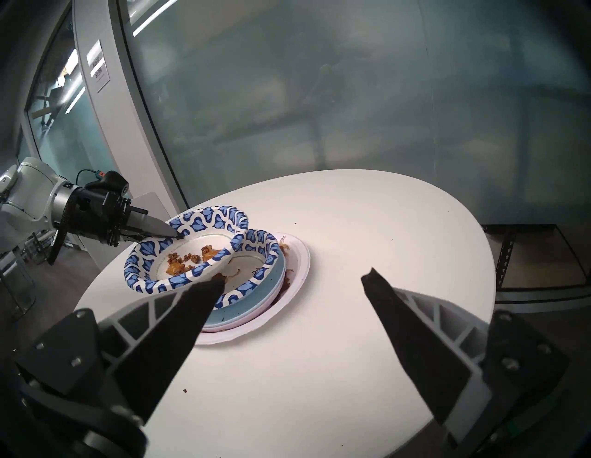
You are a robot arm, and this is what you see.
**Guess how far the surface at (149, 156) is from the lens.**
~49.0 inches

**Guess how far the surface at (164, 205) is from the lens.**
~56.1 inches

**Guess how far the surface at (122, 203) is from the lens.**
~12.2 inches

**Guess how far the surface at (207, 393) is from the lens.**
~8.5 inches

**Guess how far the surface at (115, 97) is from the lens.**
~44.1 inches

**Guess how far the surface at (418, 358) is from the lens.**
~2.6 inches

